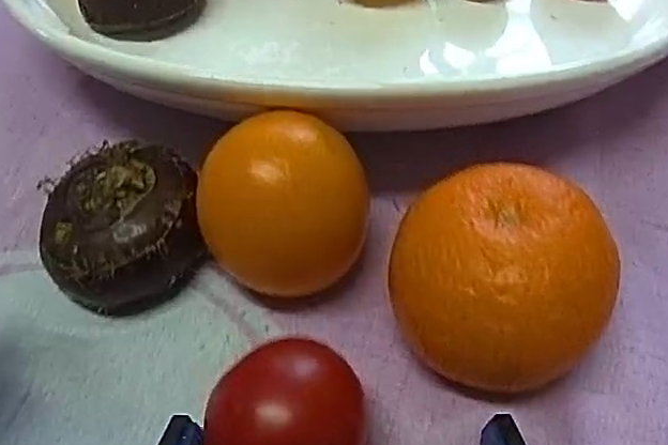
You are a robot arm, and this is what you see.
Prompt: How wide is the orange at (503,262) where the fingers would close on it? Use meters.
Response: 0.044 meters

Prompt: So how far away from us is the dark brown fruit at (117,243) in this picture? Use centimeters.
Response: 13.7 centimeters

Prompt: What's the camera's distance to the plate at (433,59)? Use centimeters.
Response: 18.9 centimeters

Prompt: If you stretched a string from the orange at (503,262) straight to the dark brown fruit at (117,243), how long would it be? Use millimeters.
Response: 81 millimeters

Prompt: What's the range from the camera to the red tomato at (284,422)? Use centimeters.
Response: 10.8 centimeters

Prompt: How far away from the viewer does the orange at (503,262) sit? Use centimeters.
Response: 11.4 centimeters

